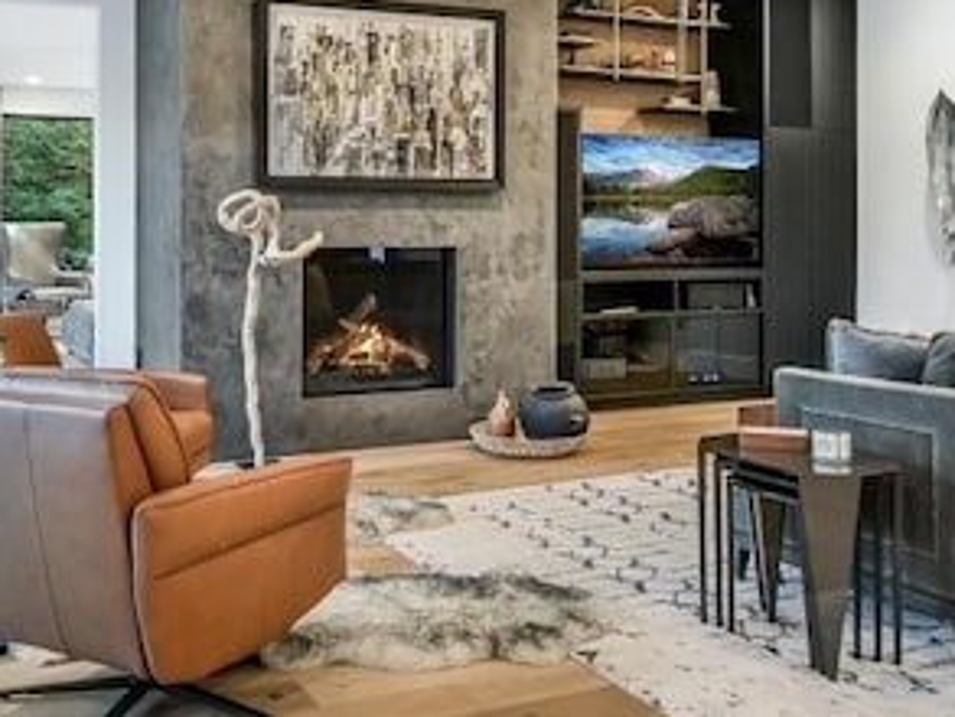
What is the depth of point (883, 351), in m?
3.830
